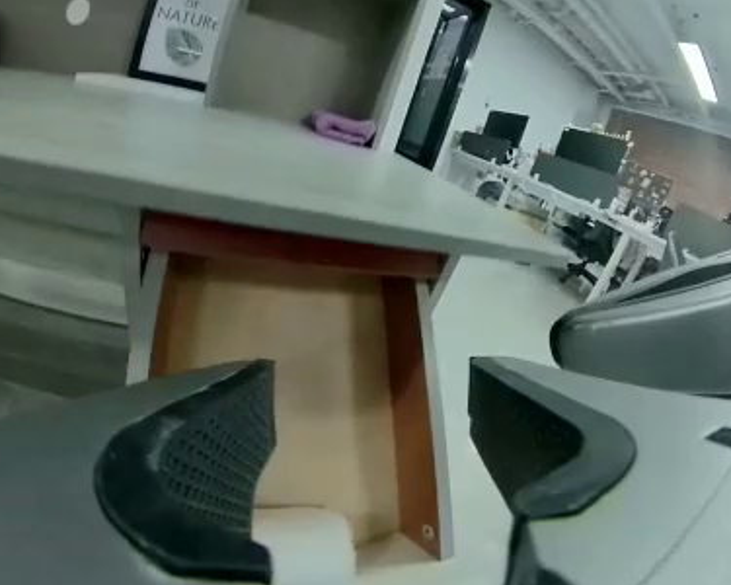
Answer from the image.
1. How far apart are the spot at (414, 416) and the spot at (556, 238) in real space, point to point? Report lengths in m. Use a full sentence.
The Euclidean distance from the spot at (414, 416) to the spot at (556, 238) measures 3.20 m.
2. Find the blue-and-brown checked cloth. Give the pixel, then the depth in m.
I don't see any blue-and-brown checked cloth in this image.
